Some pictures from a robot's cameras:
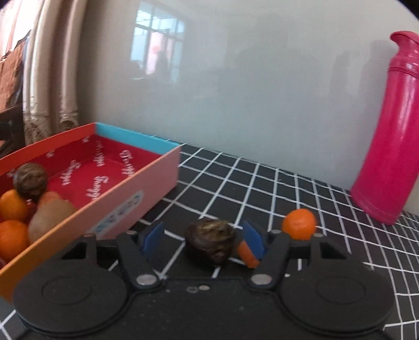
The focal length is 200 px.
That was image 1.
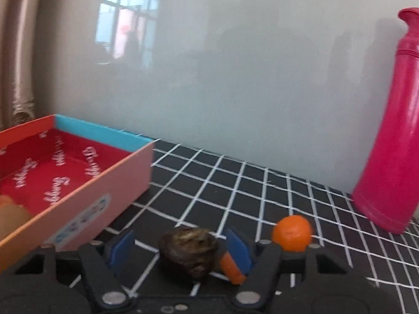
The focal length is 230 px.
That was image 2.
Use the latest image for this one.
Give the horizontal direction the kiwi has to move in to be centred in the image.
Right
